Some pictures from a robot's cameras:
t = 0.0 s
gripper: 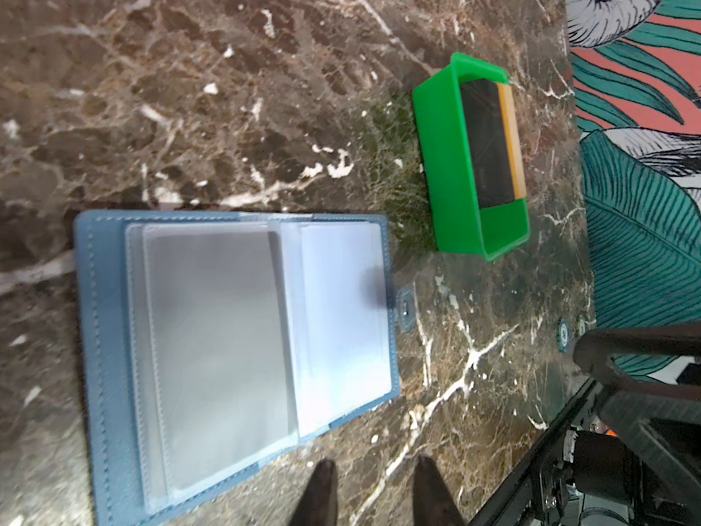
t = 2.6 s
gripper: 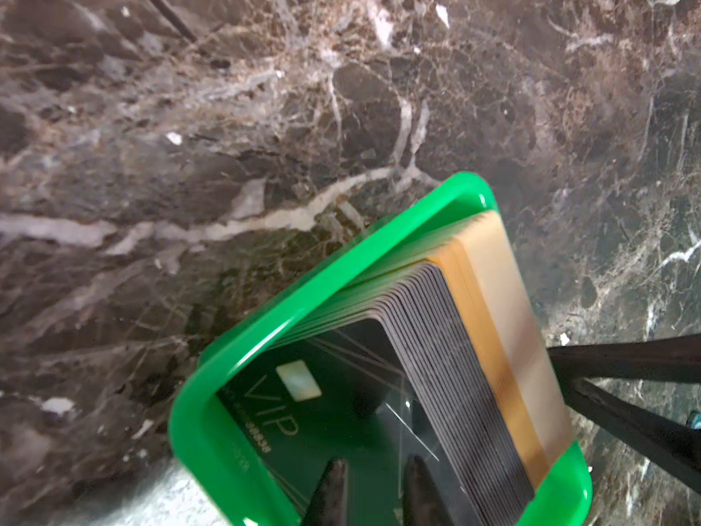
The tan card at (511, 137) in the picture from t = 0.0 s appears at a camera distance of 0.30m.
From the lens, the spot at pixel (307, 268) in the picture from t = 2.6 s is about 0.13m away.
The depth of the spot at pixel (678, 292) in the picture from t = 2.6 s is 0.27m.
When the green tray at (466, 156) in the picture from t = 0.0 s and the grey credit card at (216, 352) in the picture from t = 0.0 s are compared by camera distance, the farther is the green tray.
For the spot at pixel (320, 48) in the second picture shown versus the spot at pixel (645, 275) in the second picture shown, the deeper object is the spot at pixel (645, 275) in the second picture shown.
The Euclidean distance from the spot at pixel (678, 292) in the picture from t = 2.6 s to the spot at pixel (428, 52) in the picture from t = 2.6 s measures 0.26m.
